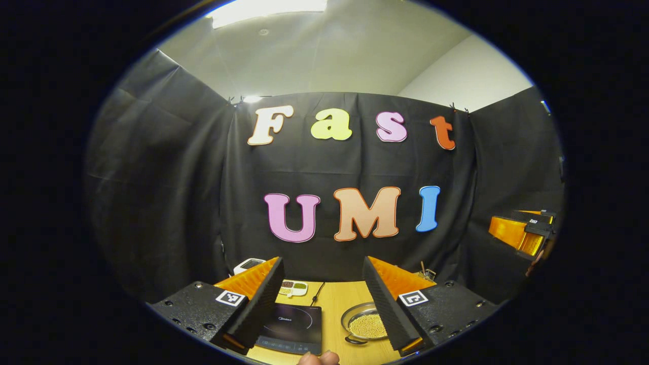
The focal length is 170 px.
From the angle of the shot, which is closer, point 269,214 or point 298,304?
point 298,304

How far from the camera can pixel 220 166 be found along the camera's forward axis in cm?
83.7

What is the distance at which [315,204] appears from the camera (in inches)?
30.38

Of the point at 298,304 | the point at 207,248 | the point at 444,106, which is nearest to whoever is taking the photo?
the point at 298,304

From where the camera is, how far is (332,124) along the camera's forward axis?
2.649 feet

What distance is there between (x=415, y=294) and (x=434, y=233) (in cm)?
92.0

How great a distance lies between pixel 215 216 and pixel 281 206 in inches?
16.71

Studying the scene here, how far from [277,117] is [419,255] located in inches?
48.44

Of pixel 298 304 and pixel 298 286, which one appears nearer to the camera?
pixel 298 304

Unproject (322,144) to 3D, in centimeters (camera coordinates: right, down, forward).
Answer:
(-1.1, -23.8, 80.6)

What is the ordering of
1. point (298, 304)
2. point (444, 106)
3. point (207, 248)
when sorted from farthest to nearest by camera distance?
1. point (444, 106)
2. point (207, 248)
3. point (298, 304)

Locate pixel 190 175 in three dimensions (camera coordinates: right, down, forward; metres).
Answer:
(-0.680, -0.058, 0.613)

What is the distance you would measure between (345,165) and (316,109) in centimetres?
42.1

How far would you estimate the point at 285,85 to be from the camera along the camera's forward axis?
175.7 cm

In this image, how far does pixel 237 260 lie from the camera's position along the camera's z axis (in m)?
0.778

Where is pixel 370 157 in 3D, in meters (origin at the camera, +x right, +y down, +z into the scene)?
(0.229, -0.157, 0.775)

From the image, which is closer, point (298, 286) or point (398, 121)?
point (298, 286)

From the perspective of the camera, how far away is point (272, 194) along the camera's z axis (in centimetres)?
80.2

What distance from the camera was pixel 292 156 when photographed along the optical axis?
2.674 feet

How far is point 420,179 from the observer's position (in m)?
0.750

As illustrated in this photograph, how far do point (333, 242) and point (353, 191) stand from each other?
0.305 m

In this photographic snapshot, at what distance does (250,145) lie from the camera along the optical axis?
862mm

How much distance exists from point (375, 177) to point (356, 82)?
1847 mm
